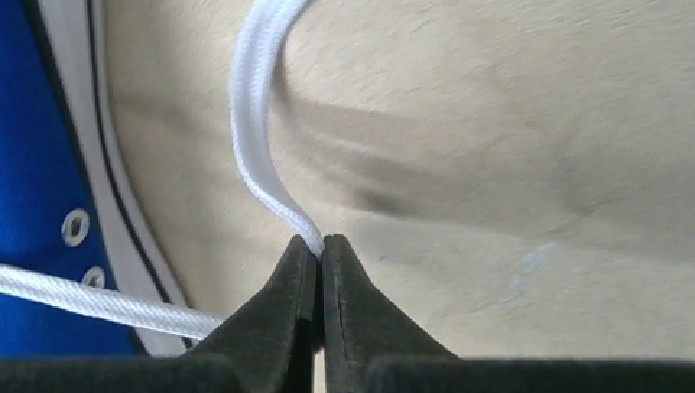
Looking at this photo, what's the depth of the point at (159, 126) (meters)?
0.168
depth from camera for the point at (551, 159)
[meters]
0.140
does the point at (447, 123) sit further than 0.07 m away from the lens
yes
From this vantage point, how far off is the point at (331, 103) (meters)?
0.148
